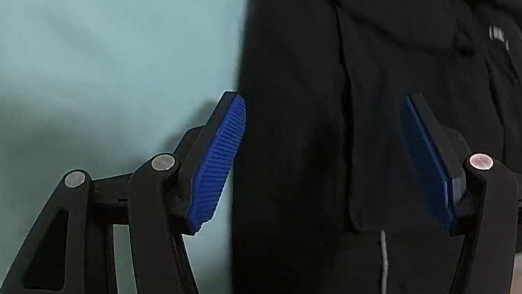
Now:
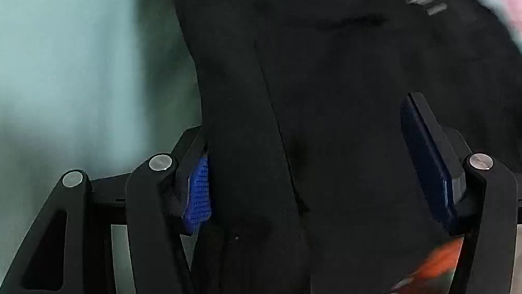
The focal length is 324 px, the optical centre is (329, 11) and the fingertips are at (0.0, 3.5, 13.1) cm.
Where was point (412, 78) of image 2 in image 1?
[490, 108]
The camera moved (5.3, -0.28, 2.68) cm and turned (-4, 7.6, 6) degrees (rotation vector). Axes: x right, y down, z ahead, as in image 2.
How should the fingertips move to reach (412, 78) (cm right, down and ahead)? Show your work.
Match in image 1: (490, 108)
Lens distortion: too large to triangulate
Depth ≈ 24.8 cm
Right of the camera ≈ 6.7 cm
Down from the camera ≈ 5.3 cm
From the fingertips = (right, down, depth) - fingertips = (6.7, 5.3, 24.8) - (0.0, 3.5, 13.1) = (6.7, 1.8, 11.7) cm
Between the fingers? no
